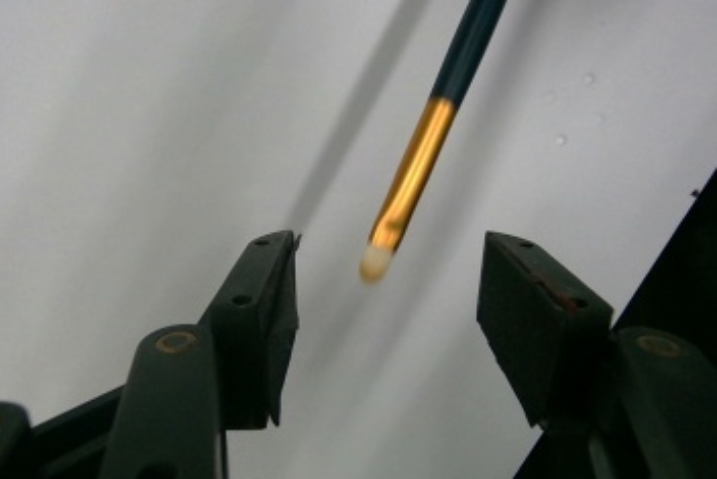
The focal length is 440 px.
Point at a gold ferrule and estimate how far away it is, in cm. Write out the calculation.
Pixel: (440, 111)
Edges: (381, 248), (445, 98)
Apparent size = sqrt((445 - 381)^2 + (248 - 98)^2) = 163 px
Real size: about 5.5 cm
Distance = focal length * real size / apparent size = 440 * 5.5 / 163 = 14.8 cm
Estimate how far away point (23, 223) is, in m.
0.157
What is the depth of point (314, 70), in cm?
15.3
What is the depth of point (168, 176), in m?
0.157
